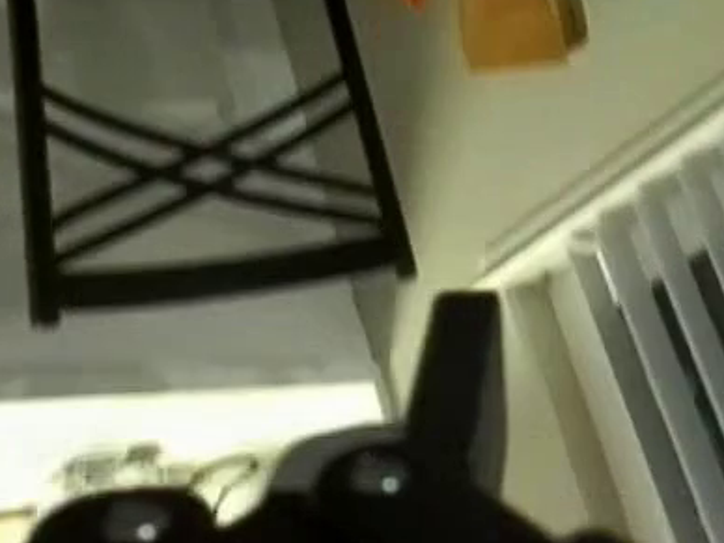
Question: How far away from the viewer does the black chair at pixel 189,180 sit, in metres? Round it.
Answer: About 1.76 metres.

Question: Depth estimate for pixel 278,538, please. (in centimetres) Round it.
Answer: About 12 centimetres.

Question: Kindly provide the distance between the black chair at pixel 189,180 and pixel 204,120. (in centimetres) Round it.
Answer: About 12 centimetres.

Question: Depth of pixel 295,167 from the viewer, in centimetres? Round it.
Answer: About 178 centimetres.

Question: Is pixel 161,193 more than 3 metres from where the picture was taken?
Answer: No.

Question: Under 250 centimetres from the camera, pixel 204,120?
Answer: Yes.

